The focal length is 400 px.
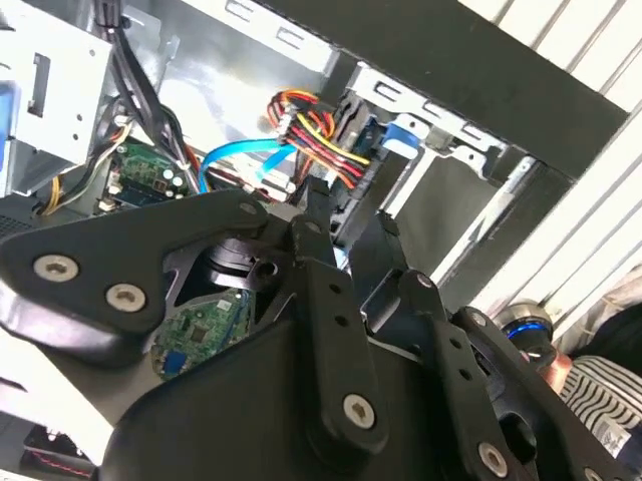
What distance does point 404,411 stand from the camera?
0.250 ft

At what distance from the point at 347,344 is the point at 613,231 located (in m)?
0.456

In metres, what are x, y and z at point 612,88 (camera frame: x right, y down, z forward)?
(0.254, -0.130, 0.341)

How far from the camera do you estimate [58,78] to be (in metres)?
0.172

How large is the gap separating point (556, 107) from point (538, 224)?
0.060 metres

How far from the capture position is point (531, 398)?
93mm

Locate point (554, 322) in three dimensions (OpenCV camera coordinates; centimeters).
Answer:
(28.4, 10.1, 47.6)

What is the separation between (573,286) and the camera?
449mm

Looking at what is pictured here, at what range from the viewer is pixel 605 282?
44.7cm

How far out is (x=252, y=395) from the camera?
65 millimetres

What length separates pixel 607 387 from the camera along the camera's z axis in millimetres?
669

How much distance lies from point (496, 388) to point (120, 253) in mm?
94

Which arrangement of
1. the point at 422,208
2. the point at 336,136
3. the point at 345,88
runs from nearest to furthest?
the point at 345,88, the point at 336,136, the point at 422,208

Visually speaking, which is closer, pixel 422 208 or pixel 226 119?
pixel 422 208

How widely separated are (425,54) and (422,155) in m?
0.054

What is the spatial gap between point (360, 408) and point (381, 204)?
6.45 inches

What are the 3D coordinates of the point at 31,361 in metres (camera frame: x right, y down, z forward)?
(-0.046, 0.020, 0.063)

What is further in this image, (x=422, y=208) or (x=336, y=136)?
(x=422, y=208)

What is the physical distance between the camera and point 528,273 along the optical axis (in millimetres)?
439

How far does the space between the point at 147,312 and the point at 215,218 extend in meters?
0.036

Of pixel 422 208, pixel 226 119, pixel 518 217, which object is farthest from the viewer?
pixel 226 119

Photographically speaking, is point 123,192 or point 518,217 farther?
point 123,192

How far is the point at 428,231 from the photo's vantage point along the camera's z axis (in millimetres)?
298
